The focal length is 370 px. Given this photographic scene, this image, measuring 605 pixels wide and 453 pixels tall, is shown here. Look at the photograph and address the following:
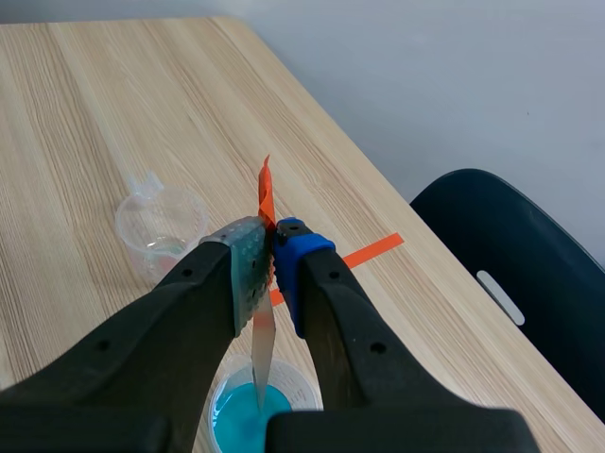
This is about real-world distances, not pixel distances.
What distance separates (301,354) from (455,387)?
20.1 centimetres

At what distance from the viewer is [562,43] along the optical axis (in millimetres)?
870

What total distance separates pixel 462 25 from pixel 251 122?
1.875 feet

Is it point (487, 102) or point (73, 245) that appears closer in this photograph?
point (73, 245)

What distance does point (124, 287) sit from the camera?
0.427 meters

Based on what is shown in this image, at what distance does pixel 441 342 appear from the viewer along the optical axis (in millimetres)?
493

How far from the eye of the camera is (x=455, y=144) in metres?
1.118

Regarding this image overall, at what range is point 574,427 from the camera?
0.468 meters

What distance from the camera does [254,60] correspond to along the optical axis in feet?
2.521

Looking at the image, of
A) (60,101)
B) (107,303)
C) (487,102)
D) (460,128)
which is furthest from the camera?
(460,128)

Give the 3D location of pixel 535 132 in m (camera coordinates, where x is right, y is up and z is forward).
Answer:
(0.665, 0.270, 1.072)

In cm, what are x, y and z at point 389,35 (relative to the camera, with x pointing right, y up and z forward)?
(19.4, 45.1, 87.4)

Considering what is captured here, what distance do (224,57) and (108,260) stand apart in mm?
500

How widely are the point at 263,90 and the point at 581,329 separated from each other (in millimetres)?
669

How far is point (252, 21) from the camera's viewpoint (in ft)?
2.820

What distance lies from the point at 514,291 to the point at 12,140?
79.1 cm

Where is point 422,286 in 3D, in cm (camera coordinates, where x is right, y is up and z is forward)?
(16.5, -9.0, 53.8)

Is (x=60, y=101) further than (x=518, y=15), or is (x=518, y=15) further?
(x=518, y=15)

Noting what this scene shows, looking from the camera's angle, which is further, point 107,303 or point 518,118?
point 518,118

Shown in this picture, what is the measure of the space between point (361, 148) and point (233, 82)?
534mm

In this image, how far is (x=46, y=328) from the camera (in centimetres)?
38.1

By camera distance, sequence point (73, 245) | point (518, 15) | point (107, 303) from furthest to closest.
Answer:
point (518, 15), point (73, 245), point (107, 303)

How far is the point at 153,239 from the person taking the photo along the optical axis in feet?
1.546
